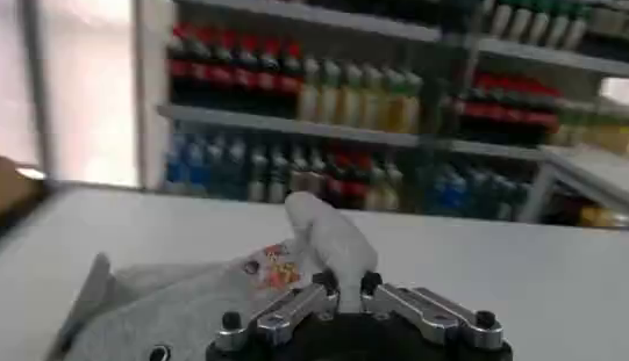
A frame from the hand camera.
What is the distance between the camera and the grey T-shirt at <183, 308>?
31.0 cm
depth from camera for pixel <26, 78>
170.1 cm
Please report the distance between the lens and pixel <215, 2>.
115.2 cm
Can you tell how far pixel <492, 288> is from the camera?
46.5 cm
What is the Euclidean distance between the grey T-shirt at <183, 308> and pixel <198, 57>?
104.5 cm
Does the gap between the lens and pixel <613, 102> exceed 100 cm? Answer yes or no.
Yes
